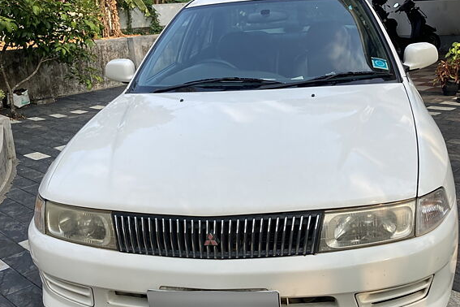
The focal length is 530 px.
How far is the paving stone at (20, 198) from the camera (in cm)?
471.1
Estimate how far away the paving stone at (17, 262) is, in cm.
343.8
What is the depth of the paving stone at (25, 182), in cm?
511.7
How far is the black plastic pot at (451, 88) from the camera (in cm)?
772.3
